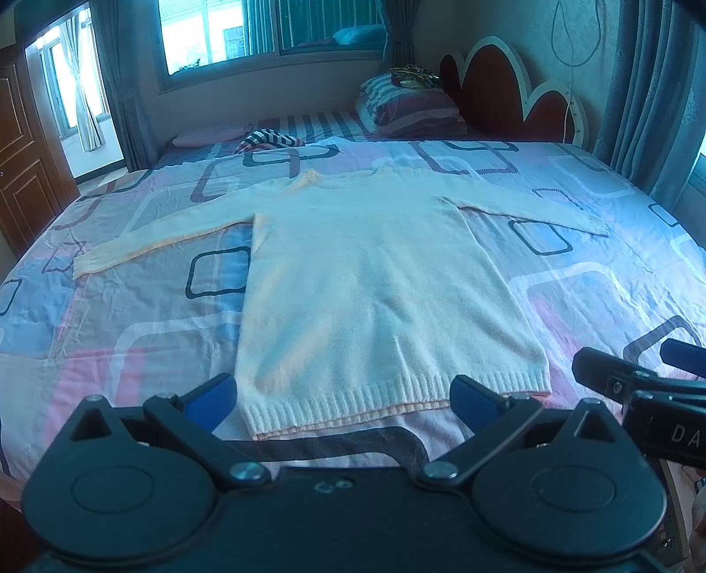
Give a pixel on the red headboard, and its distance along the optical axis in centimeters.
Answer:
(498,93), 135.4 centimeters

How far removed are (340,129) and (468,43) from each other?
1.079 m

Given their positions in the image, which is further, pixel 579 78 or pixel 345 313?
pixel 579 78

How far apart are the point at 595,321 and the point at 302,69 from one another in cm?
225.4

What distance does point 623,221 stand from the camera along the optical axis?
0.575 m

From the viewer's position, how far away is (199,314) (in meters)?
0.414

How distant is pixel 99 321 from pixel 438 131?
5.721 feet

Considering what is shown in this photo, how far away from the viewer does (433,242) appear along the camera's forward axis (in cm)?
51.1

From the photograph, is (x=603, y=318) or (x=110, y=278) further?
(x=110, y=278)

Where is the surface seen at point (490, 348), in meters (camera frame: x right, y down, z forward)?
(0.172, 0.059, 0.362)

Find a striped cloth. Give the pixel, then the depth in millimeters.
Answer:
(269, 138), 1209 millimeters

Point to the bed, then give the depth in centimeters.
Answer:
(595, 299), 41.3 centimeters

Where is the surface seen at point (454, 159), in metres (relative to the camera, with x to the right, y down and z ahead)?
(0.283, -0.364, 0.767)

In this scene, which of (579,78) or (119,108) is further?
(119,108)

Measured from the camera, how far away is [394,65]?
6.009 ft

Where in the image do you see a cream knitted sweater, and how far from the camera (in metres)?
(375, 282), 0.444 metres

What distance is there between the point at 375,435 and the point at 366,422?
15mm

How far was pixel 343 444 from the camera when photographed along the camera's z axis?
0.293 metres

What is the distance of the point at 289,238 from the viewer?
52.5 cm

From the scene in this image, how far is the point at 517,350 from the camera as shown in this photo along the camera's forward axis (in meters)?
0.356

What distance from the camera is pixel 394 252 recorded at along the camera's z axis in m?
0.490
